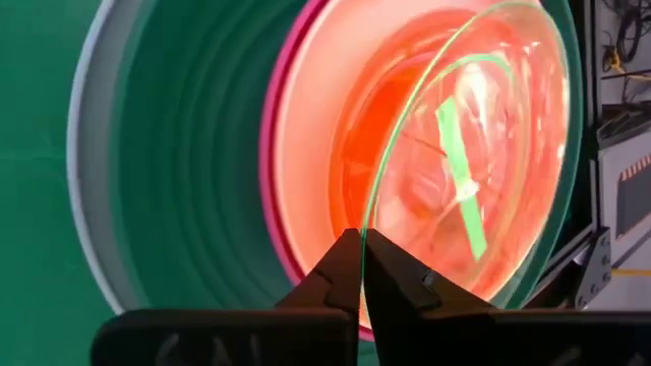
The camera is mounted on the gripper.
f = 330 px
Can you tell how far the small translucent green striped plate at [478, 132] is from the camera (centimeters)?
17.6 cm.
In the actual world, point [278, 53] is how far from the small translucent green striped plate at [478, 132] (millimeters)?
112 mm.
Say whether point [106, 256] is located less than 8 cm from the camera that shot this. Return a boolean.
False
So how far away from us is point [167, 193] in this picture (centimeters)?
13.3 cm.
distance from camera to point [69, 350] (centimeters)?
13.4 cm.
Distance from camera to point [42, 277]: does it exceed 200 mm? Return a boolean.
False
